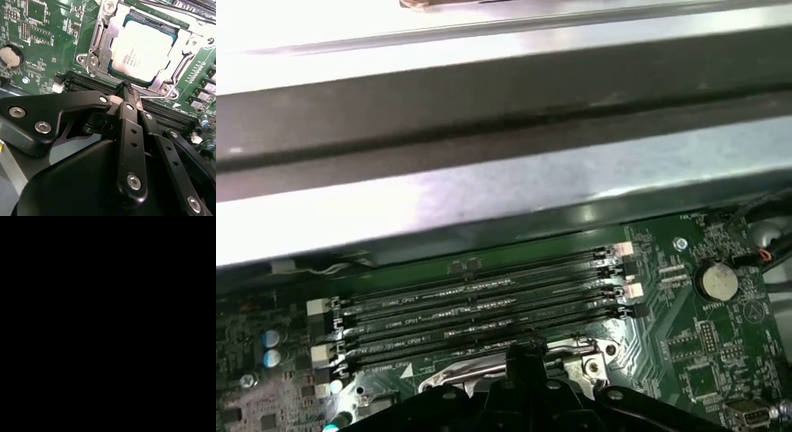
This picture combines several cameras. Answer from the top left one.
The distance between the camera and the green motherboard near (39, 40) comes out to 16.4 centimeters.
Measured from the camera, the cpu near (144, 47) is 14.1 centimeters away.
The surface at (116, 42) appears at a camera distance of 14.4 centimeters.
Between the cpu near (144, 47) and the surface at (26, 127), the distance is 10.9 centimeters.
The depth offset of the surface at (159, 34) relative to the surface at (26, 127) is 6.2 centimeters.
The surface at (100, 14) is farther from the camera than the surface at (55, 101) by 4.5 centimeters.
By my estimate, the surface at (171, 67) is 14.9 centimeters from the camera.
